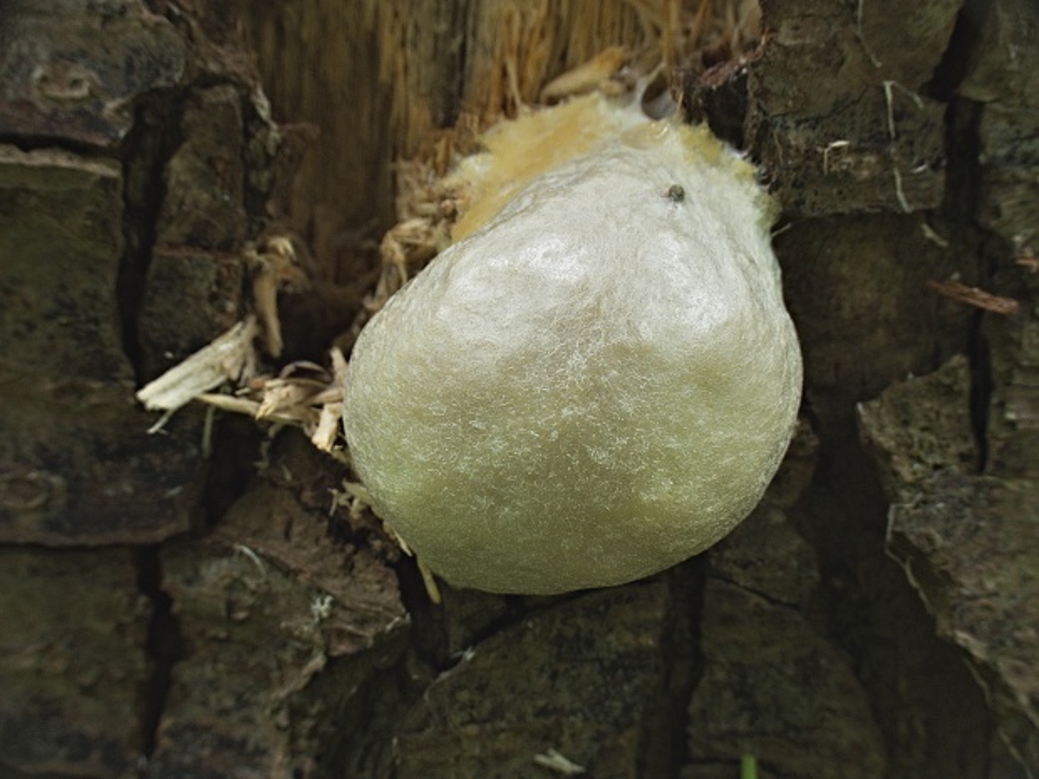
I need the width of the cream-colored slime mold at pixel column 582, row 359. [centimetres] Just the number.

6.3

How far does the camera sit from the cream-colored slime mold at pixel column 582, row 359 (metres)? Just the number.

0.147

